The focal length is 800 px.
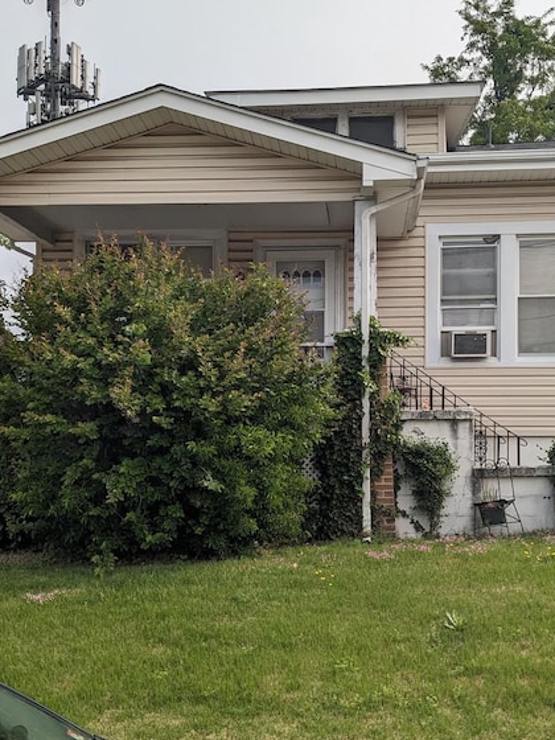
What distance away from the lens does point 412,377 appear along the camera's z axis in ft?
37.8

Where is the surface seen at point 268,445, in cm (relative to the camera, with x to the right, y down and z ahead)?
(-8, 73, 755)

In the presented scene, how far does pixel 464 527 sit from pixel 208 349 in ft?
12.8

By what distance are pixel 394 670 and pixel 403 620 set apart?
91cm

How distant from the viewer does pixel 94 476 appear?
744 cm

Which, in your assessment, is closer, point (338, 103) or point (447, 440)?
point (447, 440)

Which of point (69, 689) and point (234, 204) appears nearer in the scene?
point (69, 689)

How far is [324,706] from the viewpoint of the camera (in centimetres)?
433

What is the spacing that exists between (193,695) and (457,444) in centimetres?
574

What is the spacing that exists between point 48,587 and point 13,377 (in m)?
2.38

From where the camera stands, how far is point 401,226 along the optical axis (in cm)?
1123

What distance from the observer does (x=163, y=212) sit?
1093 cm

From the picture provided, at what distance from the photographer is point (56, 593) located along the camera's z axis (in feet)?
21.7

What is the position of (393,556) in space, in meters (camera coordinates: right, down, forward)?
(1.14, 1.85, 7.78)

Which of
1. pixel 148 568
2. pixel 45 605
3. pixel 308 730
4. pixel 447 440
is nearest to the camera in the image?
pixel 308 730

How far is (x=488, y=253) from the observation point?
1187cm

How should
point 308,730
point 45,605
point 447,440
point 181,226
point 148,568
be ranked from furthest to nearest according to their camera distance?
point 181,226 > point 447,440 > point 148,568 > point 45,605 > point 308,730

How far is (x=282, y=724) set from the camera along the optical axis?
4114 millimetres

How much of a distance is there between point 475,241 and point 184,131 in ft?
15.0

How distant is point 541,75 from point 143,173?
23214 mm

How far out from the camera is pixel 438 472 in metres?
9.22

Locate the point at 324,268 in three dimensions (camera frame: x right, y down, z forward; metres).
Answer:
(0.71, -1.52, 12.21)

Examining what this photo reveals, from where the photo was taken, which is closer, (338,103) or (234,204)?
(234,204)
